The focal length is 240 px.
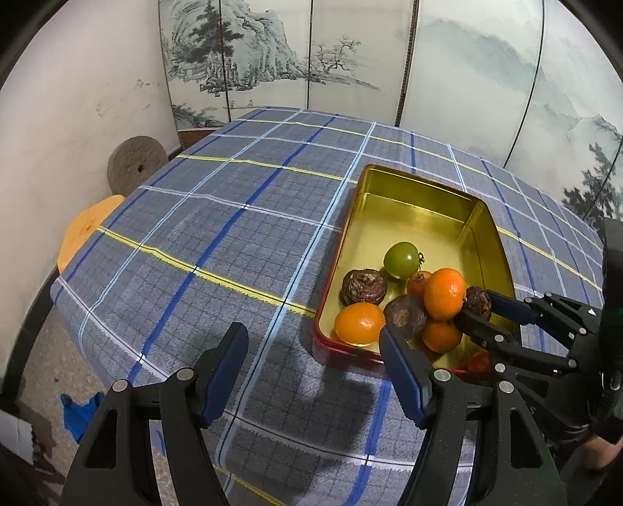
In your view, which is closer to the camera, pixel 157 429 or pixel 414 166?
pixel 157 429

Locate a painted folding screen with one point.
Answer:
(350,58)

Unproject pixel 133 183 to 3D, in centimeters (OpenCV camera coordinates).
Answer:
(-112.5, -50.0, 113.4)

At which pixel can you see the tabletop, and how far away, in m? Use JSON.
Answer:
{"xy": [203, 217], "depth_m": 0.281}

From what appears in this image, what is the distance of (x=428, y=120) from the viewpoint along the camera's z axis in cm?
72.5

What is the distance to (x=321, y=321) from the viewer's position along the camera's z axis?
199 millimetres

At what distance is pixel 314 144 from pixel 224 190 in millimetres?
211

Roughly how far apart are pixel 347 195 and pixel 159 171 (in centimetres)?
35.7

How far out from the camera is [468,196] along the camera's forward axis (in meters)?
0.261

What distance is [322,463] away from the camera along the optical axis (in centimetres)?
12.8

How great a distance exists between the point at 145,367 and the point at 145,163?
1.550 meters

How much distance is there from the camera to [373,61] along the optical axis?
2.179ft

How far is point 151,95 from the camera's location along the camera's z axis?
1.021 m

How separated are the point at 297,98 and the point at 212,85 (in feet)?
1.827

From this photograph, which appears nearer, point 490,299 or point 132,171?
point 490,299

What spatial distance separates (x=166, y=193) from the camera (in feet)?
1.041

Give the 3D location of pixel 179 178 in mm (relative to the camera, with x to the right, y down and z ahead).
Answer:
(-227, -145, 345)

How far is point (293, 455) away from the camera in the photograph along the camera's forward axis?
0.430ft

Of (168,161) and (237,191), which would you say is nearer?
(237,191)
